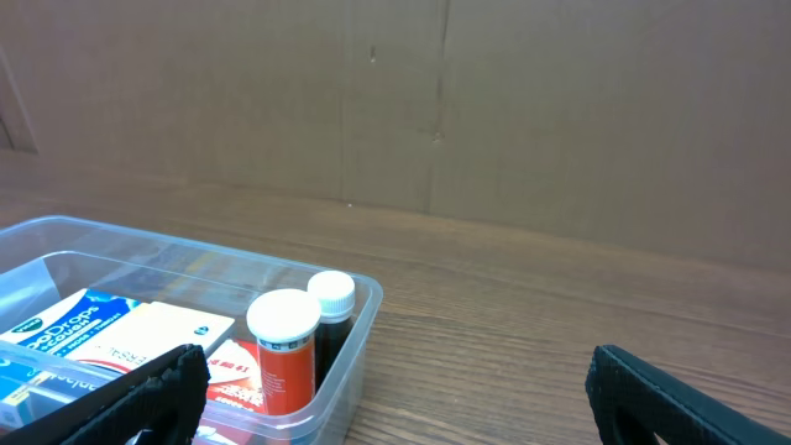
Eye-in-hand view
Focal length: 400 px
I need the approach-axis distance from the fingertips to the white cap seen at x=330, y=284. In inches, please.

It's 5.6 in.

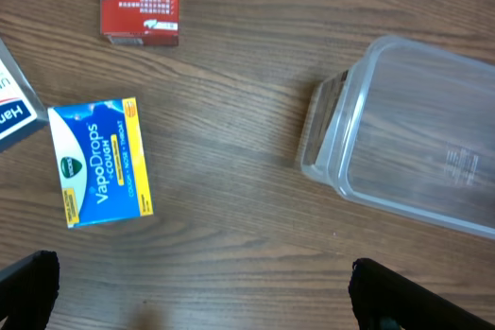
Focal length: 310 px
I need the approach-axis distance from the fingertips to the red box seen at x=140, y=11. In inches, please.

It's 9.4 in.

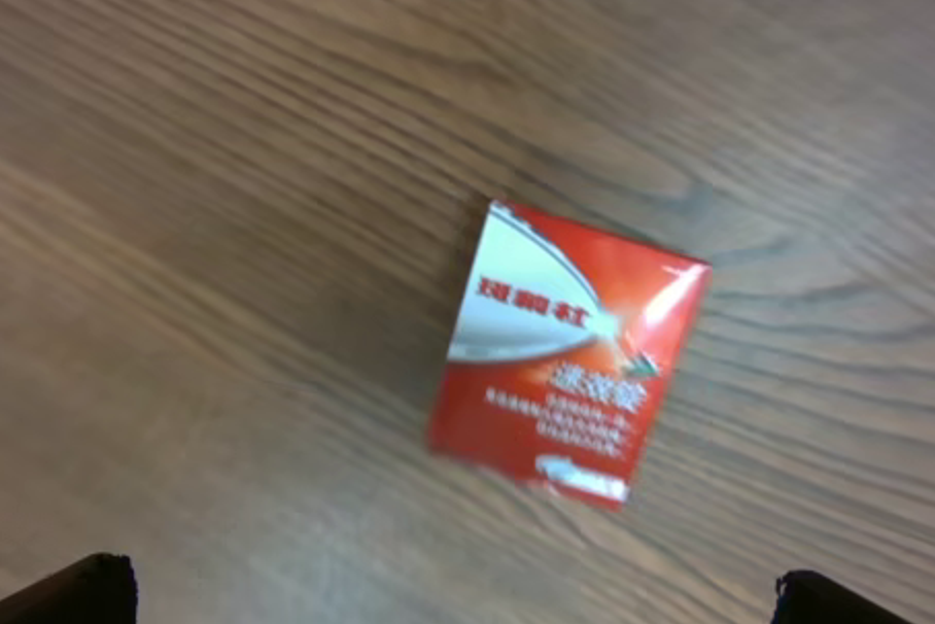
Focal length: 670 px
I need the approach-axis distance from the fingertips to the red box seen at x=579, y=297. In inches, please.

It's 5.0 in.

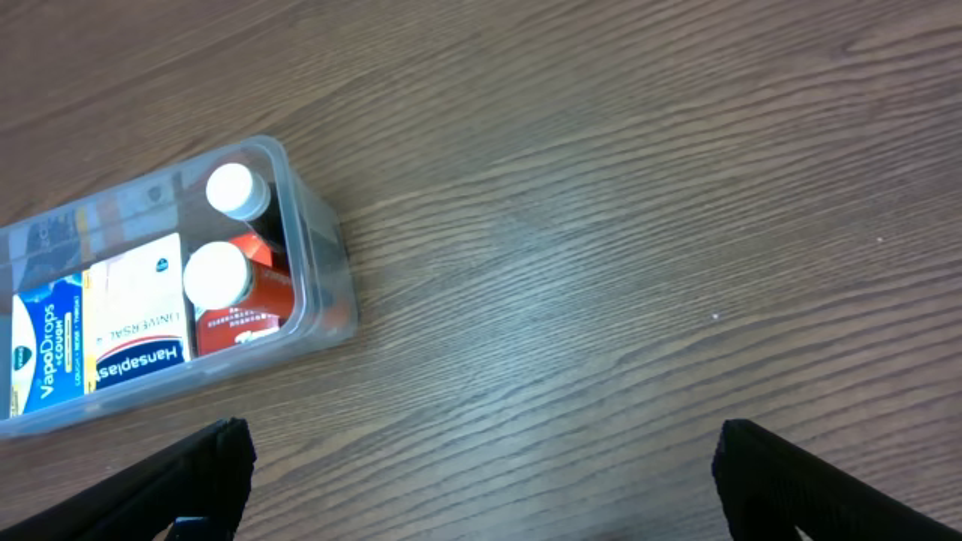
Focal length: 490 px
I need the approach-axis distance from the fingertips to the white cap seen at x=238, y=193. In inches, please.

It's 7.8 in.

